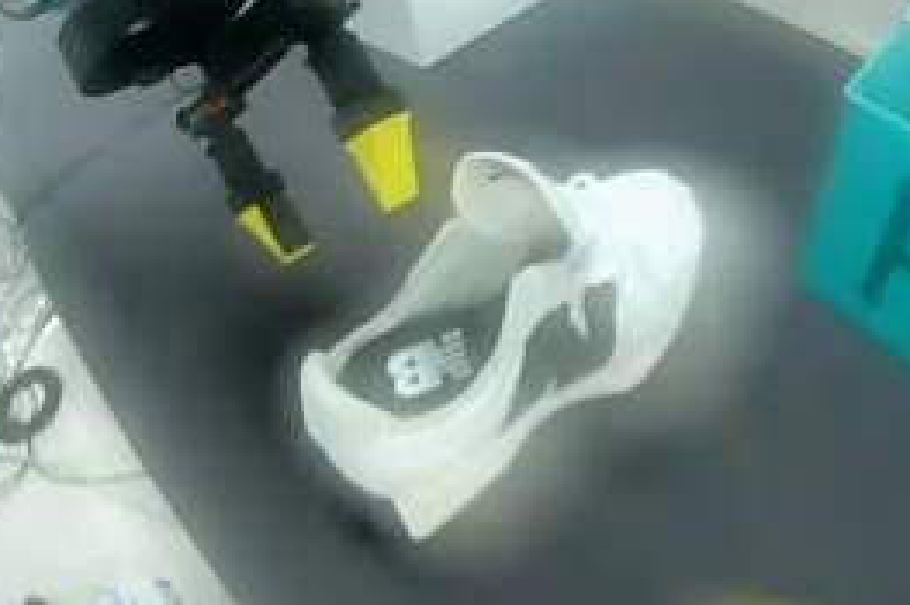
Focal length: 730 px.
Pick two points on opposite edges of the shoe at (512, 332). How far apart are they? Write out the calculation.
Physical size ≈ 12.5 cm
Edge pixels: (419, 259), (593, 396)
Size in pixels = √((593 − 419)² + (396 − 259)²) = 221 px
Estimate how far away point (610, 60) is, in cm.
61.3
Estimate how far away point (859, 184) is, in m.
0.357
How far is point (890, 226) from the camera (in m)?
0.354
